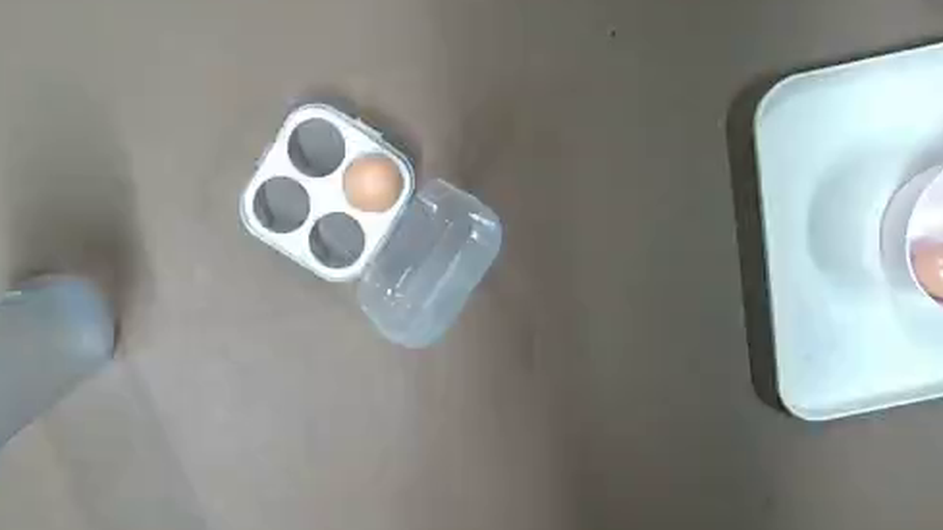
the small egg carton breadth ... 10.2 cm
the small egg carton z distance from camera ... 54.6 cm
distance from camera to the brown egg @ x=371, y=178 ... 50.5 cm
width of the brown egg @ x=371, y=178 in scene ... 4.0 cm
